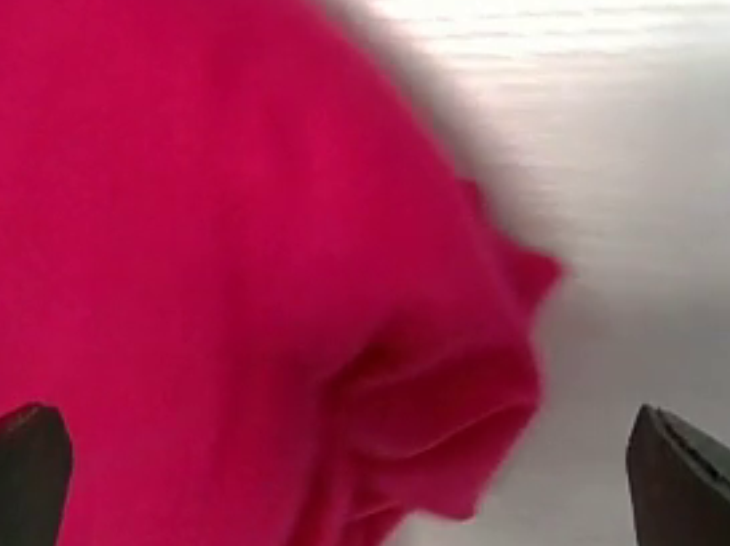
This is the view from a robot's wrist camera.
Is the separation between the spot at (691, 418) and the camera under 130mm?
no
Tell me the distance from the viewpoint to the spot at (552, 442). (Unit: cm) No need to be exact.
24cm, roughly.
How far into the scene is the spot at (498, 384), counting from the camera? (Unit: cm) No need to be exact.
Close to 22cm.
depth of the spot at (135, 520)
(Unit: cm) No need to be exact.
Looks like 24cm.
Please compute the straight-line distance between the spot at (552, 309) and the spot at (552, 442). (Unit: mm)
Around 32mm, point to point.
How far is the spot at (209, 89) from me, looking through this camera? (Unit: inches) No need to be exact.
Around 8in.
